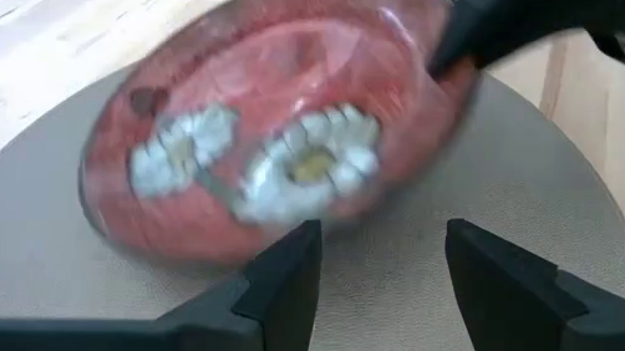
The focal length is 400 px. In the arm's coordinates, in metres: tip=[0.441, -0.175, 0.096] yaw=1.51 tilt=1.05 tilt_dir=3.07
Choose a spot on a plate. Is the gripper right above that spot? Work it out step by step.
Plate: pixel (283, 116)
Going straight down, the gripper lands at: (367, 347)
Offset right in the picture ~ -0.042 m
Offset up in the picture ~ 0.094 m
Picture right, in the arm's axes = (cos(yaw), sin(yaw)) = (cos(1.51), sin(1.51)) = (0.061, 0.998)
Picture up, in the arm's axes = (-sin(yaw), cos(yaw)) = (-0.998, 0.061)
Move = offset right * picture right + offset up * picture up = -0.042 * (0.061, 0.998) + 0.094 * (-0.998, 0.061) = (-0.096, -0.036) m
Target = tip + move = (0.441, -0.175) + (-0.096, -0.036) = (0.345, -0.211) m
Distance to move = sqrt((-0.096)**2 + (-0.036)**2) = 0.103 m
Lined up (within 0.02 m)? 0.103 >= 0.02, so no
